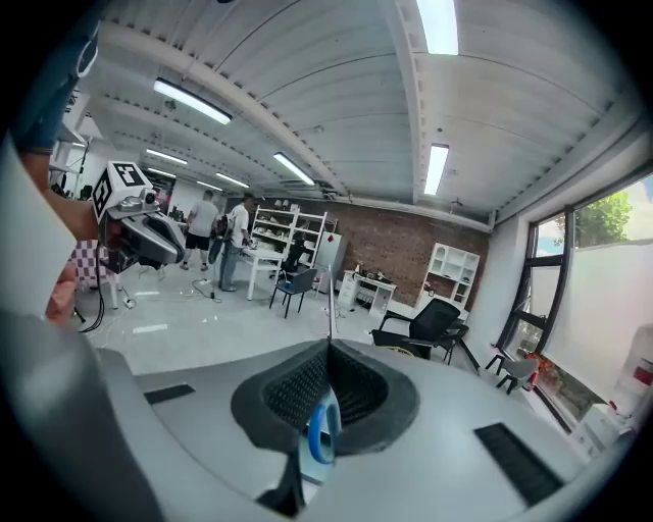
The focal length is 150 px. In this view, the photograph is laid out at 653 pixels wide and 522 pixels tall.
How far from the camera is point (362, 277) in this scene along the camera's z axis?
3768 mm

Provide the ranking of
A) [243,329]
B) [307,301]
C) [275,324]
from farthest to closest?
[307,301] → [275,324] → [243,329]

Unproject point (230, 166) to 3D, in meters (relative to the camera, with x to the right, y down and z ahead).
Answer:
(-3.584, -3.493, 4.366)

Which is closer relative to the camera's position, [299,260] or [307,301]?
[307,301]

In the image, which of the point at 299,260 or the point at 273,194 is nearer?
the point at 299,260

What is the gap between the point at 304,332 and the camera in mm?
2143

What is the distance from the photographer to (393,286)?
3.533 metres

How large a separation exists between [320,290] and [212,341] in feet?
10.414

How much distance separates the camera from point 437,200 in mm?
3291

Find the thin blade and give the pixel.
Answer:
[331,304]

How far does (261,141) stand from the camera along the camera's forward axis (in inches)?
107.72

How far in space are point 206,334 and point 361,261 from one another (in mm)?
3972

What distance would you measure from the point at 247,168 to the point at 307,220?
2.837m

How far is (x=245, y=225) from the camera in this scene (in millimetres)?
2458

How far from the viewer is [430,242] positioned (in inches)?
142.09

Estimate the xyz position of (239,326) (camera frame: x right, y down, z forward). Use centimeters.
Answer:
(-119.6, 82.4, 176.2)

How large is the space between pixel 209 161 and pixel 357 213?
18.094ft

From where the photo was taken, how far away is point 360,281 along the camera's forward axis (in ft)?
13.835
